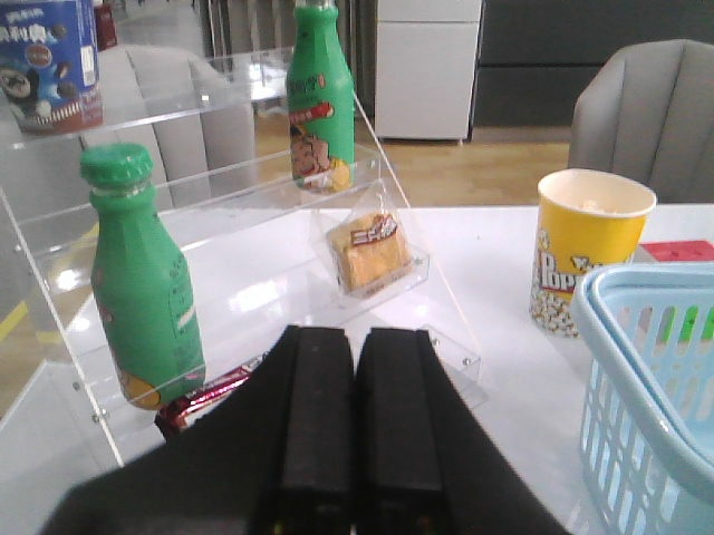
1. Pixel (288, 362) is how far from pixel (586, 336)?
a. 95 centimetres
b. 34 centimetres
c. 57 centimetres
d. 21 centimetres
b. 34 centimetres
2. Give the depth of pixel (73, 421) relative to the camera.
a. 95 centimetres
b. 32 centimetres
c. 55 centimetres
c. 55 centimetres
3. which of pixel (280, 376) and pixel (555, 328) does the camera see from farther away
a. pixel (280, 376)
b. pixel (555, 328)
b. pixel (555, 328)
4. What's the z-distance of pixel (644, 139) from the camera?
a. 160 centimetres
b. 268 centimetres
c. 95 centimetres
a. 160 centimetres
5. Say whether pixel (586, 336) sits closer to the lens than pixel (384, 401) does.
a. Yes
b. No
b. No
6. What depth would a depth sensor at the camera report for pixel (288, 362)?
a. 15 centimetres
b. 7 centimetres
c. 10 centimetres
c. 10 centimetres
7. How far do you reckon pixel (644, 139) is from pixel (73, 421)?
a. 160 centimetres
b. 73 centimetres
a. 160 centimetres
